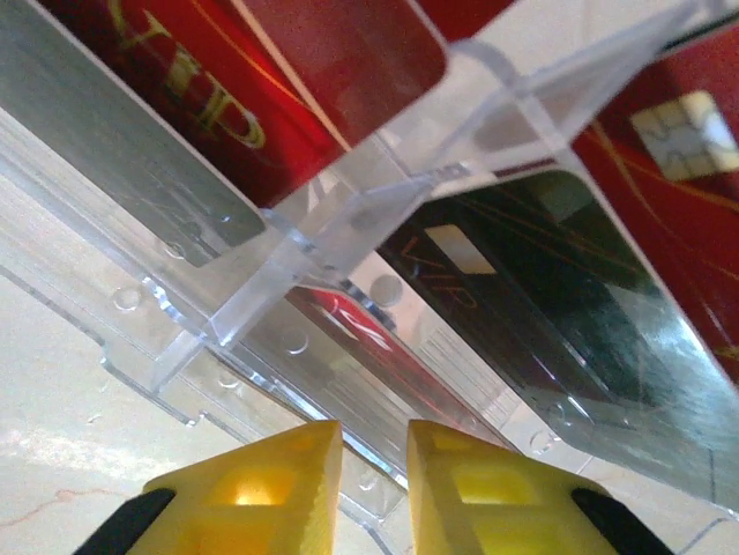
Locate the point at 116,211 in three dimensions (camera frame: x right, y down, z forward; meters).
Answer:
(-0.067, -0.018, 0.120)

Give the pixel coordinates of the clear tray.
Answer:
(221, 335)

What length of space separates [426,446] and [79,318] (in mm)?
101

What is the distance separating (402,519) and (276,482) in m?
0.113

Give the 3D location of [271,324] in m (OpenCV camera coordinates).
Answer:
(-0.028, 0.014, 0.135)

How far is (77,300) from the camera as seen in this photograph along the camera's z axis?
122mm

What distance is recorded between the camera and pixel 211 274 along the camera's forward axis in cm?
13.0

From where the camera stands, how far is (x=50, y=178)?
0.375ft

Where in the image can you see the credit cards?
[543,290]

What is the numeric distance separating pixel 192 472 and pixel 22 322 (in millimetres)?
84

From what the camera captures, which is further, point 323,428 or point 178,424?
point 178,424

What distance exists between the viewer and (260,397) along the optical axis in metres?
0.142

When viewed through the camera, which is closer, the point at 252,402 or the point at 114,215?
the point at 114,215

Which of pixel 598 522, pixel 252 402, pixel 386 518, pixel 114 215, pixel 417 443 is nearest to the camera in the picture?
pixel 598 522

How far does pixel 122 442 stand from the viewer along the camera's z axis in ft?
0.436

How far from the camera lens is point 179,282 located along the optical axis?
0.420 ft

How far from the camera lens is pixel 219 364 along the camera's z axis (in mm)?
136

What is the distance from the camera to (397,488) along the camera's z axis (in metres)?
0.163

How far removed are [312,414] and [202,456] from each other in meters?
0.036
